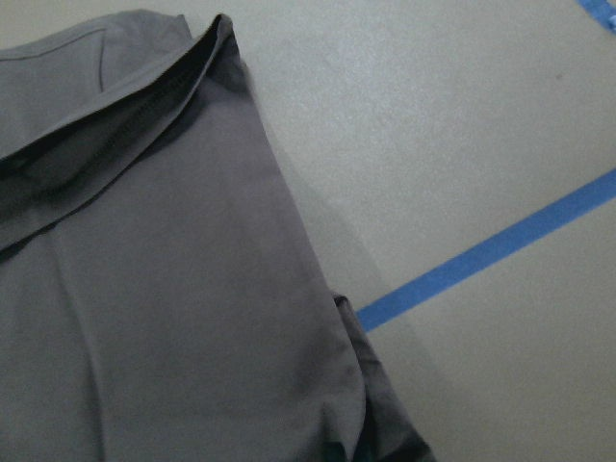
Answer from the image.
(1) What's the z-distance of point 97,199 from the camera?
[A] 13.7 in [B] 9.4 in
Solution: [B]
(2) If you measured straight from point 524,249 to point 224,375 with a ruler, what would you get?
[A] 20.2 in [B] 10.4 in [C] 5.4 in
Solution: [C]
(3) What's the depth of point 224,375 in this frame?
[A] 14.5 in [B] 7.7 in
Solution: [B]
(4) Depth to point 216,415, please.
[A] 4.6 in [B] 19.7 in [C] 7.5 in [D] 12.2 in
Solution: [C]
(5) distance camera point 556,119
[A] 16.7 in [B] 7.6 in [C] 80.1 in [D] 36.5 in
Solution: [B]
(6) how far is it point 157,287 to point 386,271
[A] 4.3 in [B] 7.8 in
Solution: [A]
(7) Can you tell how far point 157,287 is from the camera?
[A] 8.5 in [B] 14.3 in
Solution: [A]
